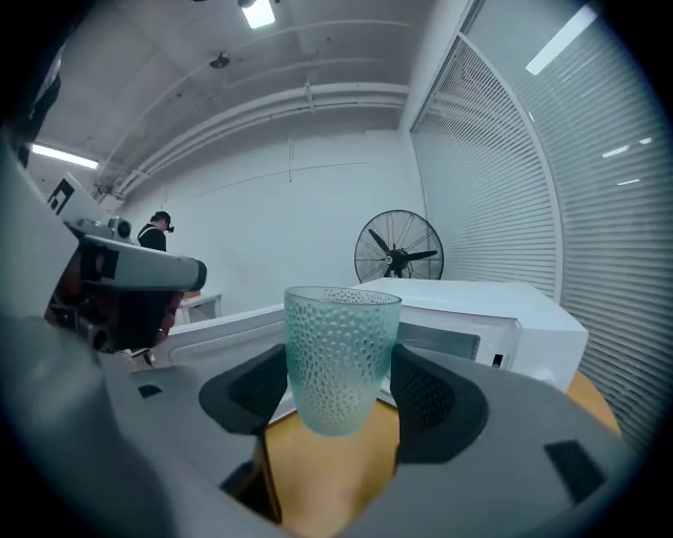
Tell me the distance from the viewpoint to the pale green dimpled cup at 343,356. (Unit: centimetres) 7.6 cm
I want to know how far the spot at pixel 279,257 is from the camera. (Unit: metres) 1.687 m
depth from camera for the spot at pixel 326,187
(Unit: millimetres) 1607 mm
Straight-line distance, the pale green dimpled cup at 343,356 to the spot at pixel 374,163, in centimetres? 194.6 cm
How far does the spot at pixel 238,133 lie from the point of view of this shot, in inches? 64.2 in
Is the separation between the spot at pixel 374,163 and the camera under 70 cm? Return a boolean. false
